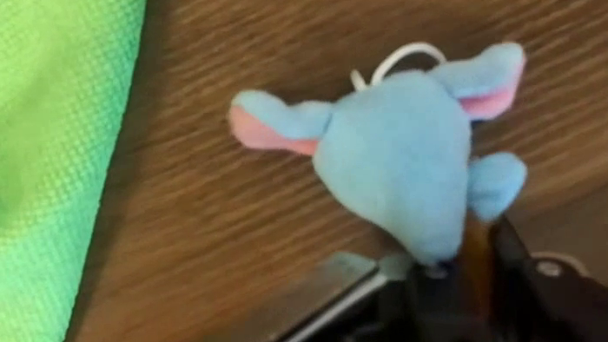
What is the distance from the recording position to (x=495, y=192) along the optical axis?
149mm

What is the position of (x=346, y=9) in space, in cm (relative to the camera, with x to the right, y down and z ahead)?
(1.1, -4.0, 15.9)

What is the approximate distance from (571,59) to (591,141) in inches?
0.92

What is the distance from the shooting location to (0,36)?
0.16m

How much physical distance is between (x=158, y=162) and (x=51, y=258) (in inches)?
1.45

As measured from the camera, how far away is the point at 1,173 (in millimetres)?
174

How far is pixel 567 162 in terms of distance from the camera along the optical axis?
168mm

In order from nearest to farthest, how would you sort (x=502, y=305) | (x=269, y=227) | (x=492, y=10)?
(x=502, y=305) < (x=492, y=10) < (x=269, y=227)

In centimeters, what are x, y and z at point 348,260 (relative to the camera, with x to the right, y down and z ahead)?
(0.9, 1.8, 12.9)

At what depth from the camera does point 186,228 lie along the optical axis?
18.4 centimetres

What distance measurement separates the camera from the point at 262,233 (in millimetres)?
183

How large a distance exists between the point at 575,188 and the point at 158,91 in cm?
11.5

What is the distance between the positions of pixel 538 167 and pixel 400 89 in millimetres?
54

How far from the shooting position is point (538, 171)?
0.17m

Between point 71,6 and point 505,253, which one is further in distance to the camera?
point 71,6

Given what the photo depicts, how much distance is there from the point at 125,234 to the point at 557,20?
0.13 meters

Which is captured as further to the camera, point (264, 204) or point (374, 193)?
point (264, 204)

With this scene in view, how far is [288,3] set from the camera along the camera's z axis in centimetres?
16.0

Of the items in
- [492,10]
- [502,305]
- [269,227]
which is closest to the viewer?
[502,305]

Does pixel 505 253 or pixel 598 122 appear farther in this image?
pixel 598 122

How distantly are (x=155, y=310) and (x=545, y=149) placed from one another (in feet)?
0.40

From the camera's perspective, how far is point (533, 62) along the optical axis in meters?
0.16

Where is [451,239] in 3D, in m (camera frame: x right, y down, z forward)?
(0.031, 0.015, 0.133)
